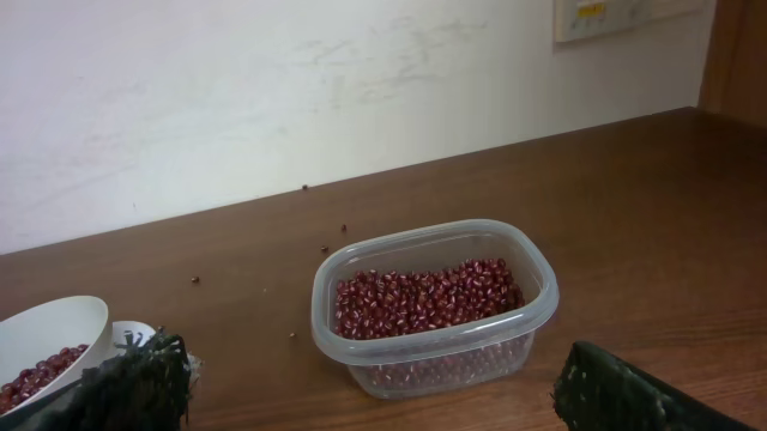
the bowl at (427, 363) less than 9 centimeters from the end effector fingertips no
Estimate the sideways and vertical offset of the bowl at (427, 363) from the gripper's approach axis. right: 2.9 centimeters, down: 11.3 centimeters
